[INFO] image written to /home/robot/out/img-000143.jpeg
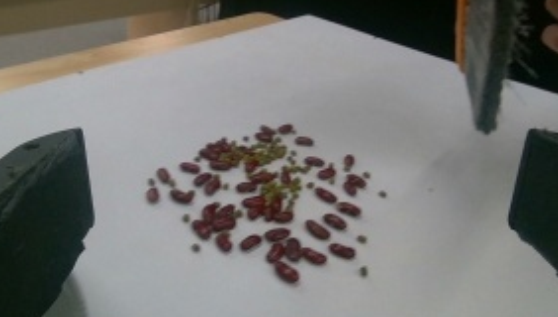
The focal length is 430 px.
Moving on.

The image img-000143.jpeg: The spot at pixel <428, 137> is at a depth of 39.9 cm.
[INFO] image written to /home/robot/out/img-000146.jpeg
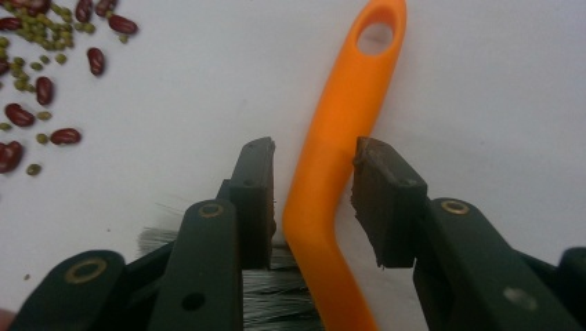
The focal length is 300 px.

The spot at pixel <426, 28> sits 14.3 cm from the camera.
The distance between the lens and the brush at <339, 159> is 11.5 cm.
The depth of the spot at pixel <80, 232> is 13.2 cm.
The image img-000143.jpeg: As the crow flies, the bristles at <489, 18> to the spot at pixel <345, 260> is 17.1 cm.
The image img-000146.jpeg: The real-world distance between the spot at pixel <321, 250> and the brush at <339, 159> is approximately 3.5 cm.
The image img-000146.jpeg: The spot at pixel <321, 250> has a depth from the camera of 10.6 cm.
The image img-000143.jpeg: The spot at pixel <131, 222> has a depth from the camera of 26.4 cm.
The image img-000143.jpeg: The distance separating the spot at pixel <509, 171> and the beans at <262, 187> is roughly 21.2 cm.
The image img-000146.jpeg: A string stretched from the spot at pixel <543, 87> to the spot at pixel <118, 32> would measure 20.7 cm.
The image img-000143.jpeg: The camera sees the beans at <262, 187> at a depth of 30.5 cm.
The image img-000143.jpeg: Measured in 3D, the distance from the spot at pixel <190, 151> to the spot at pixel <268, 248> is 11.5 cm.
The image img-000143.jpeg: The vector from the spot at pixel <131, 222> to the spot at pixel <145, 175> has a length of 5.0 cm.
